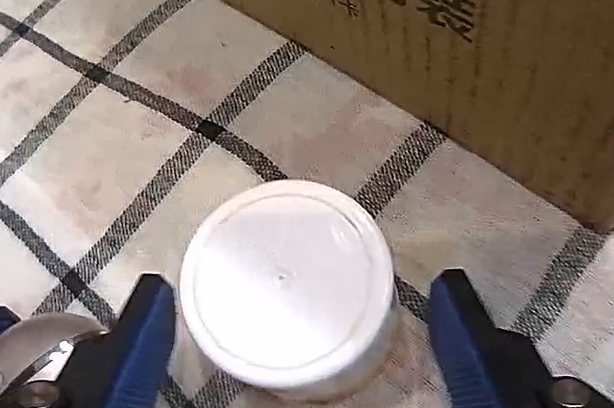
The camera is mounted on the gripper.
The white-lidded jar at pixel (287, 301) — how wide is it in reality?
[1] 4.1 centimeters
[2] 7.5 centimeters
1
